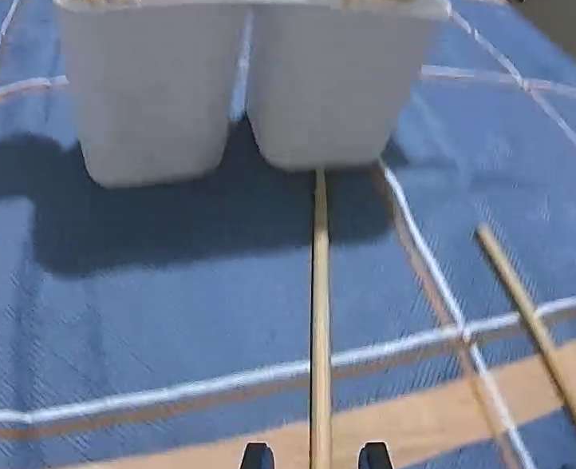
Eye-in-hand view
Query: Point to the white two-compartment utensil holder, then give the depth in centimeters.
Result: (164, 76), 17.1cm
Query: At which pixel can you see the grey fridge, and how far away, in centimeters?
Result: no grey fridge visible
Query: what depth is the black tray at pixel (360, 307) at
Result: no black tray in view
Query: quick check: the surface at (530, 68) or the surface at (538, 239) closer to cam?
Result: the surface at (538, 239)
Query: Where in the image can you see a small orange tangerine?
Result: no small orange tangerine in view
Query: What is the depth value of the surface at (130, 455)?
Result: 13.9cm
